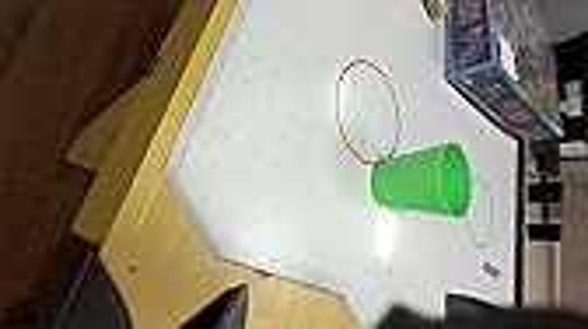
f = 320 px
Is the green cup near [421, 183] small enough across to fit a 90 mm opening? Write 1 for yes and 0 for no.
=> 1
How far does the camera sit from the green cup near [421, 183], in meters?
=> 0.312 m.
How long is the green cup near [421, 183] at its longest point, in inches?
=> 4.3 in.
